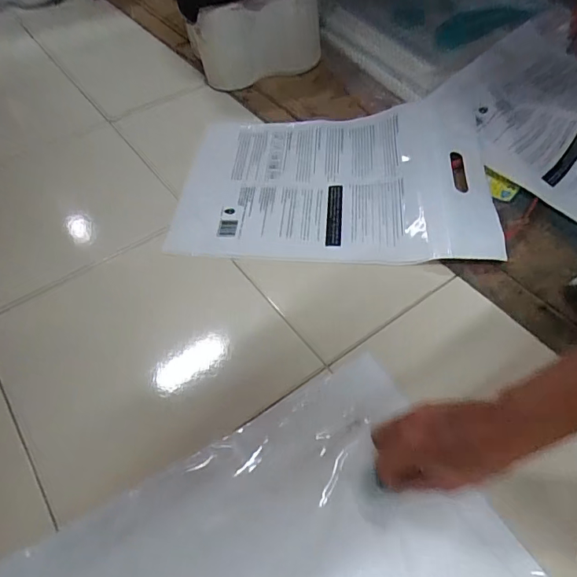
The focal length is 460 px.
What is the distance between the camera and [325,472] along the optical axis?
44.5 cm

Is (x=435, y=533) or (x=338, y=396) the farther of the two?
(x=338, y=396)

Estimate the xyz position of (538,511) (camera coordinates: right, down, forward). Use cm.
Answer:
(22.7, 20.2, 42.2)

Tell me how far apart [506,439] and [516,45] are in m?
0.73

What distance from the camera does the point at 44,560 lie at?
15.75 inches

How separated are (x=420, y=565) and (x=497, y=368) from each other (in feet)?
0.69

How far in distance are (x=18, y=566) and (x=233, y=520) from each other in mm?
186

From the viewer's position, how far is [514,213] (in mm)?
637

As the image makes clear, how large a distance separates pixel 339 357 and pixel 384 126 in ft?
1.36

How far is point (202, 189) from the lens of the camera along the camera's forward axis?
699mm

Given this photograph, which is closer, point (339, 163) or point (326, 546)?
point (326, 546)

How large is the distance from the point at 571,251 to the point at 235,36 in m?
0.70

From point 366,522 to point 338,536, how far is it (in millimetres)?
28

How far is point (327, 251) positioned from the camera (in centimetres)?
63.1

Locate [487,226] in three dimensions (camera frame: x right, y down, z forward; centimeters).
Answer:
(26.0, -8.0, 60.6)

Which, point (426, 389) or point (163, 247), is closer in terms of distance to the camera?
point (426, 389)

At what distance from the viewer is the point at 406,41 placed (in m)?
0.83

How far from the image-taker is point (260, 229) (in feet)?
2.13

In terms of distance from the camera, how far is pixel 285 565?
401mm

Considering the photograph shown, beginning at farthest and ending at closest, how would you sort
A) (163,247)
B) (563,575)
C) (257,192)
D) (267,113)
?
1. (267,113)
2. (257,192)
3. (163,247)
4. (563,575)

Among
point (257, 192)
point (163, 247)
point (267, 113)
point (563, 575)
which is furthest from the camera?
point (267, 113)

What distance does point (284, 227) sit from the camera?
2.139 feet

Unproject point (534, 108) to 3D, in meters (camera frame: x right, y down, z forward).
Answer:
(0.384, -0.281, 0.725)
